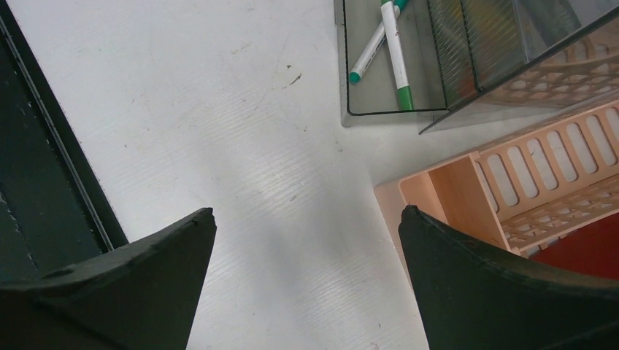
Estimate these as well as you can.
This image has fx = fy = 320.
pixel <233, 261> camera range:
32 centimeters
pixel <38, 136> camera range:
33 centimeters
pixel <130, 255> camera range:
9 centimeters
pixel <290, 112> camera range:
33 centimeters
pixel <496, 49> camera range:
20 centimeters
